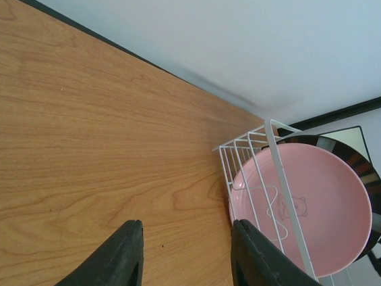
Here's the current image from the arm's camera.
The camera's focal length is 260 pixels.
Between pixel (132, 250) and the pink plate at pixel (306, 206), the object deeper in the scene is the pink plate at pixel (306, 206).
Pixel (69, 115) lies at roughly 24 cm from the camera.
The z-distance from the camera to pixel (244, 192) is 44 cm.
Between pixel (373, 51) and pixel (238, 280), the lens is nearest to pixel (238, 280).
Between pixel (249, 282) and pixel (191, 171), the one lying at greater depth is pixel (191, 171).
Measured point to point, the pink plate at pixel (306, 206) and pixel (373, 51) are 34 cm apart.
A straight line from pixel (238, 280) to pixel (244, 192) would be 36 cm long.
